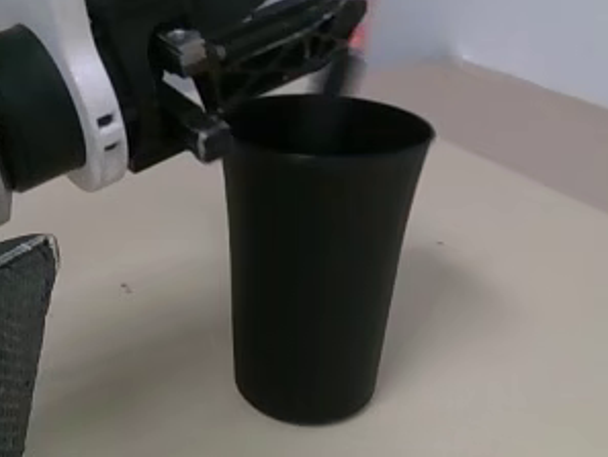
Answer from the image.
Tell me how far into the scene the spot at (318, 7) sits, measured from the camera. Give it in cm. roughly 26.9 centimeters
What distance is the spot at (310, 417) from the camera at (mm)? roughly 315 millimeters
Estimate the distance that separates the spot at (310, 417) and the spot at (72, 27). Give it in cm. roughly 17.6 centimeters
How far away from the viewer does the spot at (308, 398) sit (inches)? roughly 12.2 inches
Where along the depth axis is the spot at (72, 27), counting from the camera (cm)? roughly 21.0 centimeters
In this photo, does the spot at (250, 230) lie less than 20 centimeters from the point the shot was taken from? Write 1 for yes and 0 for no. 0
